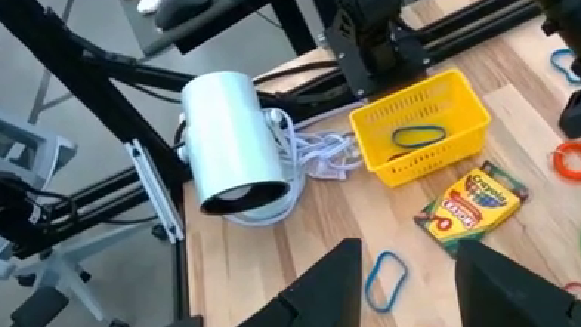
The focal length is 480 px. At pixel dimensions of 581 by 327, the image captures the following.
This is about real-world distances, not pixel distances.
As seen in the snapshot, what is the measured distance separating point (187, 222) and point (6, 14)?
0.325m

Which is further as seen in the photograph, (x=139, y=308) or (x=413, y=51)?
(x=139, y=308)

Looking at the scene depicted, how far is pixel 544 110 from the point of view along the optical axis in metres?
0.565

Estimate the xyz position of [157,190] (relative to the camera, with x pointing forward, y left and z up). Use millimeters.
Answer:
(698, 180, -37)

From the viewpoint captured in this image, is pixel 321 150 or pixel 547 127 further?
pixel 321 150

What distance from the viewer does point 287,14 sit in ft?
5.120

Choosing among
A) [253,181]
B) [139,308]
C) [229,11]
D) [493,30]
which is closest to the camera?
[253,181]

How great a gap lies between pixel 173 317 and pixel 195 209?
165 mm

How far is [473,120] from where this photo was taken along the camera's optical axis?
1.838ft

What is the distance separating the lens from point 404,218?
1.820ft

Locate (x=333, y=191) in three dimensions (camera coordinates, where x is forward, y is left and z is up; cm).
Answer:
(63.0, -5.8, -3.7)

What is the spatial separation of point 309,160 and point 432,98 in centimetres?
18.3

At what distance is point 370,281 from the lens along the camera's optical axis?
1.708ft

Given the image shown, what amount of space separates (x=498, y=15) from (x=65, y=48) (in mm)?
589

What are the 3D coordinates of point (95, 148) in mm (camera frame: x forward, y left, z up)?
(2635, 983, 73)

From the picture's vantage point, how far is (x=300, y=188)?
646 mm

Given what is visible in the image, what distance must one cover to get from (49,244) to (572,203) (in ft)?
2.497

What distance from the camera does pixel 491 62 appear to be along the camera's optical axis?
657 millimetres

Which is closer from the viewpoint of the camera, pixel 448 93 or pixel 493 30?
pixel 448 93

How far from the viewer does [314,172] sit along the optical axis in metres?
0.653

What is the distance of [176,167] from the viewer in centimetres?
75.3

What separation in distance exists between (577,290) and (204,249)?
45.6cm

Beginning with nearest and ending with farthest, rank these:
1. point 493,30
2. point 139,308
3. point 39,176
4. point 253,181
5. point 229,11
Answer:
1. point 253,181
2. point 493,30
3. point 229,11
4. point 39,176
5. point 139,308
